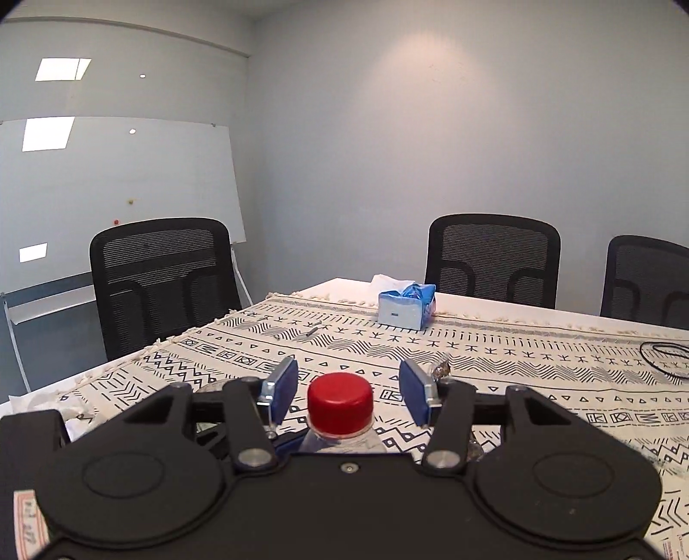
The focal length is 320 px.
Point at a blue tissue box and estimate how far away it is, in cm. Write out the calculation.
Location: (412, 308)
Endpoints: (406, 328), (407, 287)
Span in the image = sqrt((407 - 406)^2 + (328 - 287)^2) = 41 px
True span: about 8.9 cm
Distance from the camera = focal length * true span / span in the image = 320 * 8.9 / 41 = 69.5 cm
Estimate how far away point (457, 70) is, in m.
1.448
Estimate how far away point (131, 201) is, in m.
1.500
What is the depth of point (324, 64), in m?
1.857
